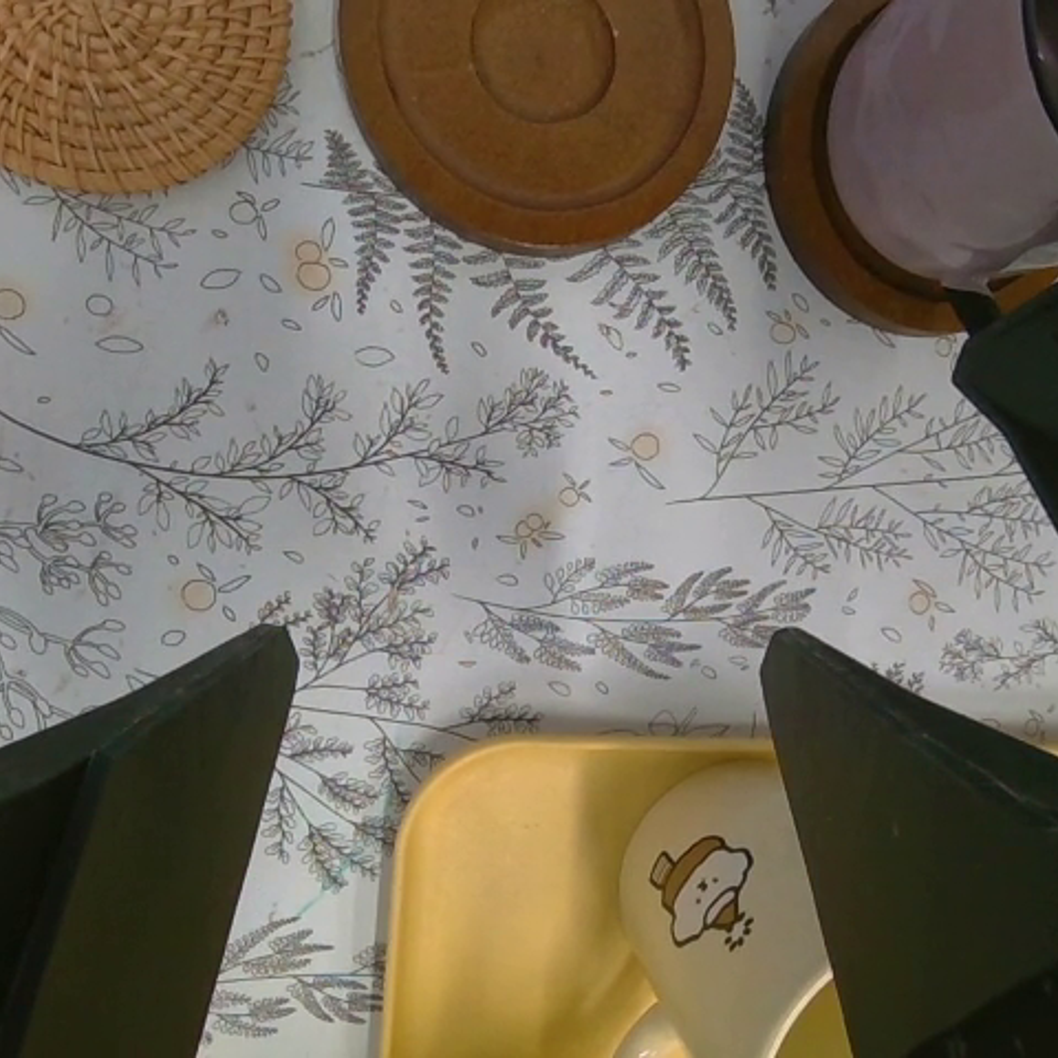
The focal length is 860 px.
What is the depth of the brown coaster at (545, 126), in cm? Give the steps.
Actual size ~ 9.9 cm
Edges: (362, 126), (721, 126)
Apparent size = 721 - 362 = 359 px
Distance = focal length * actual size / apparent size = 860 * 9.9 / 359 = 23.7 cm
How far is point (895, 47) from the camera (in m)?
0.211
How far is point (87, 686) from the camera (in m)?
0.232
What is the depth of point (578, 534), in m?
0.255
